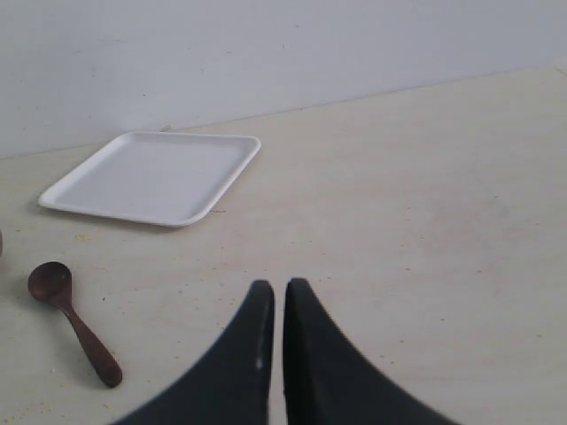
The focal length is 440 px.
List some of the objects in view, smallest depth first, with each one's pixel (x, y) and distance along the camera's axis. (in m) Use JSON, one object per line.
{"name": "dark brown wooden spoon", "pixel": [50, 282], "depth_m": 0.432}
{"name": "white plastic tray", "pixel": [164, 179], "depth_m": 0.578}

